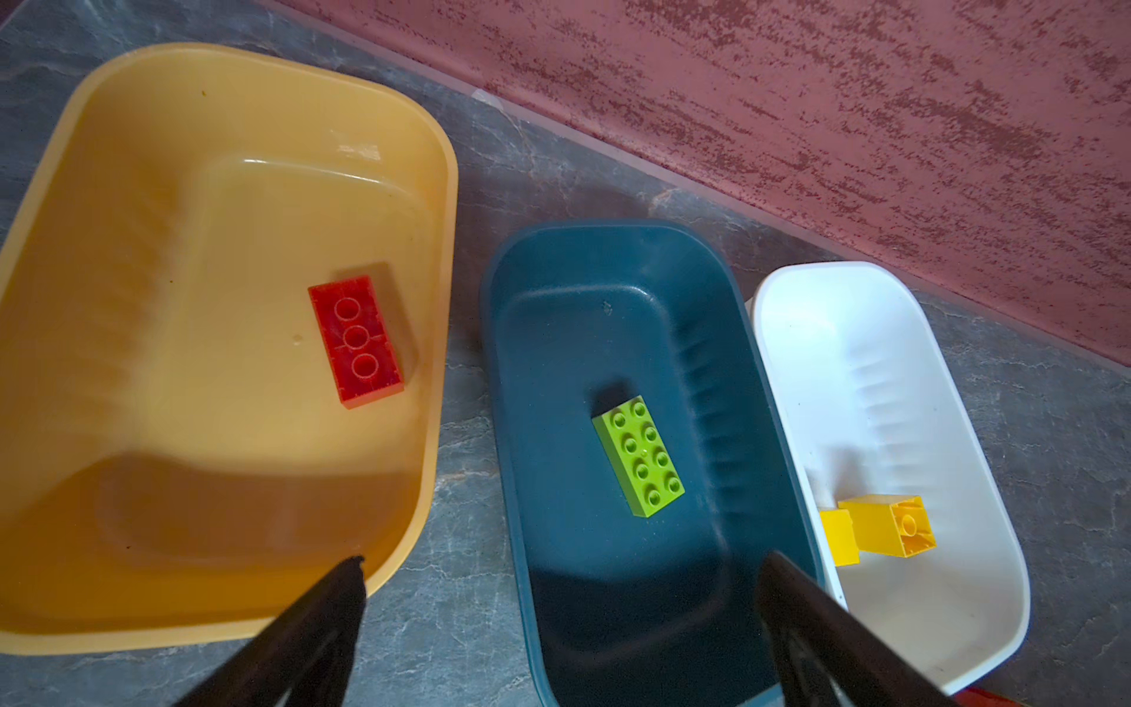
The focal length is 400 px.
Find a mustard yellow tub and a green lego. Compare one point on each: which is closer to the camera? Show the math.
Mustard yellow tub: at (121, 184), depth ≈ 19.2 cm
Green lego: at (640, 456), depth ≈ 24.9 cm
Compare the depths: 19.2 < 24.9
Closer to the camera: mustard yellow tub
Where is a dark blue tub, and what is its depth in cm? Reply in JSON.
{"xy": [551, 307], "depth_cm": 27.9}
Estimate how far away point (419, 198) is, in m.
0.267
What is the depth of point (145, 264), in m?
0.207
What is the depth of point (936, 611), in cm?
27.5
